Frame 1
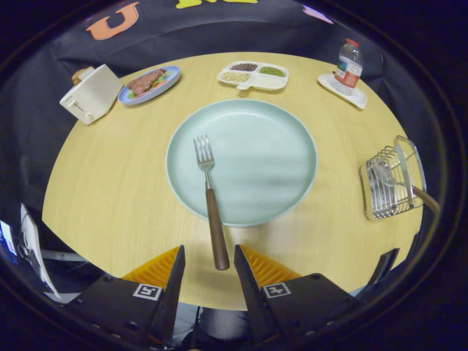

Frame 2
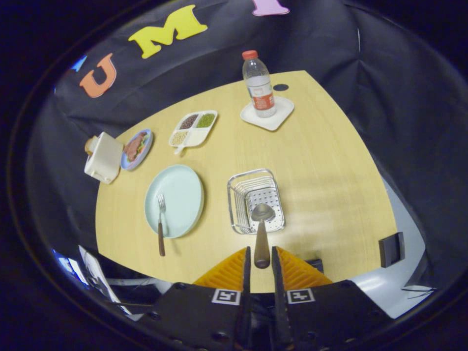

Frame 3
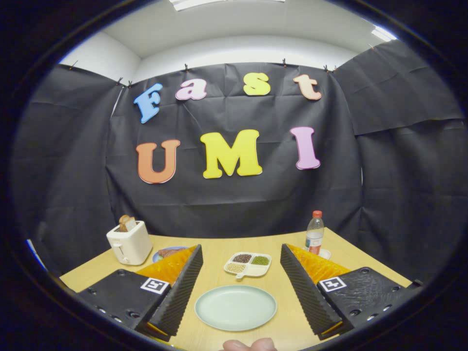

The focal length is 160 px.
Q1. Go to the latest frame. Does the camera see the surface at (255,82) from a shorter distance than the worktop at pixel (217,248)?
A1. no

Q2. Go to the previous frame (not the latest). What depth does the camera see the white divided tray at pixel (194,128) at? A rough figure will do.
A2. Close to 0.49 m.

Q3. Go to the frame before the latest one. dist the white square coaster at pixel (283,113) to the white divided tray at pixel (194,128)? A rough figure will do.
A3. Close to 0.28 m.

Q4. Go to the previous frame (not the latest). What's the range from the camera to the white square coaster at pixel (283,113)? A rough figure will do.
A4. Roughly 0.40 m from the viewpoint.

